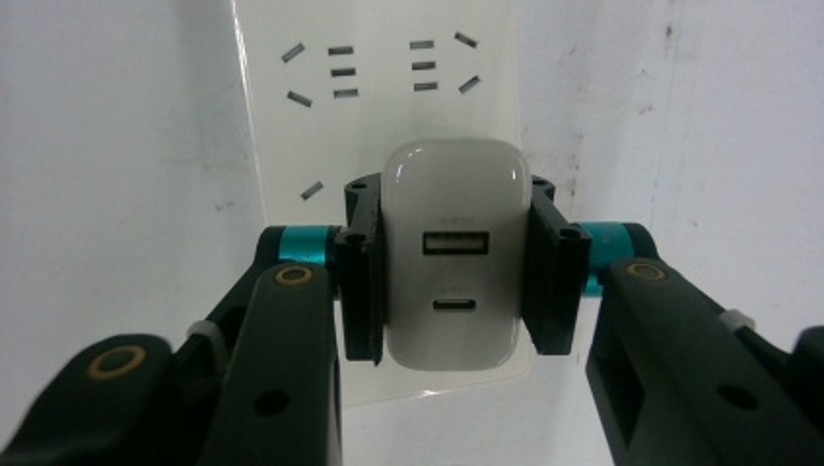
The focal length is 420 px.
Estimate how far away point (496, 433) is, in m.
0.190
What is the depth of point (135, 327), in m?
0.162
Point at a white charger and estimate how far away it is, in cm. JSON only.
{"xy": [455, 181], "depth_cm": 9.0}
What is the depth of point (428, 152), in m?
0.090
